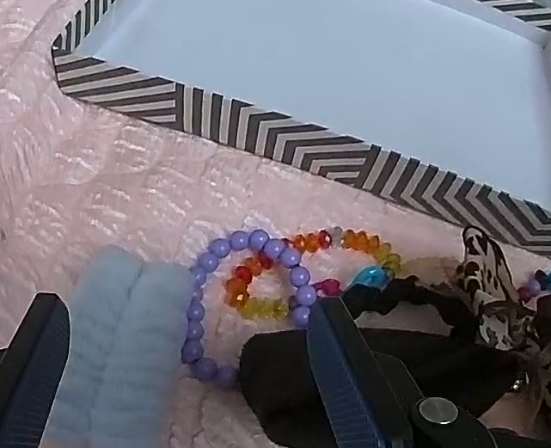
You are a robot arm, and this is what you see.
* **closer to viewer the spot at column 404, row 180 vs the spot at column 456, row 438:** the spot at column 456, row 438
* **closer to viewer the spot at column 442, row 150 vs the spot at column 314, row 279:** the spot at column 314, row 279
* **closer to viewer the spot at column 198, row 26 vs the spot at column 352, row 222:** the spot at column 352, row 222
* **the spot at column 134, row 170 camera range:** 26.3cm
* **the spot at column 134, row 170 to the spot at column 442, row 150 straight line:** 18.1cm
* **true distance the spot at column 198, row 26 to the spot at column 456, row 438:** 32.3cm
